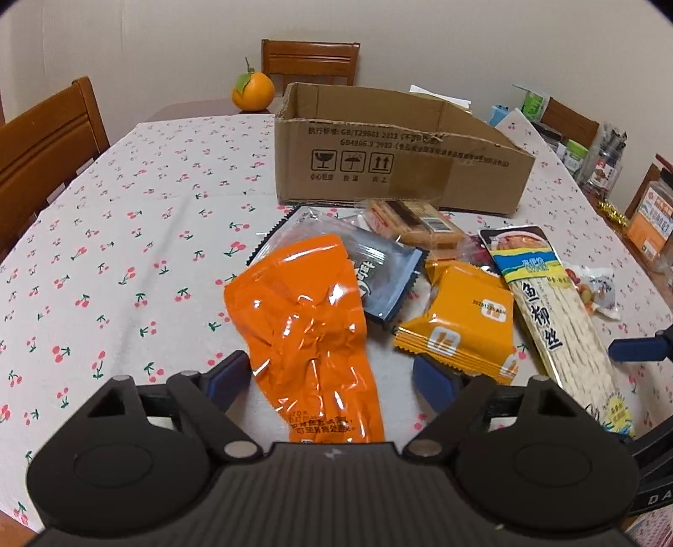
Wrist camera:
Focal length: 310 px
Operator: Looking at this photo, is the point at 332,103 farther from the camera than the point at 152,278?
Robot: yes
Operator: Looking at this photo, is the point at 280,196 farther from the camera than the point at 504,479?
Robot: yes
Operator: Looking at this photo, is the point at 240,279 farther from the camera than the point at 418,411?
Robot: yes
